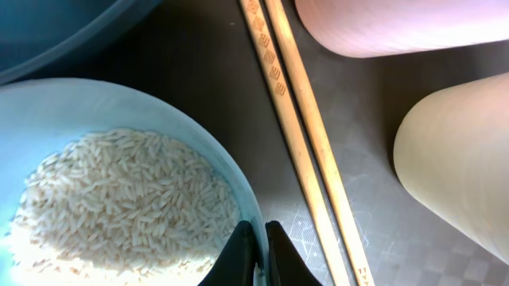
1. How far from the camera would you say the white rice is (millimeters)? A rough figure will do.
105 mm
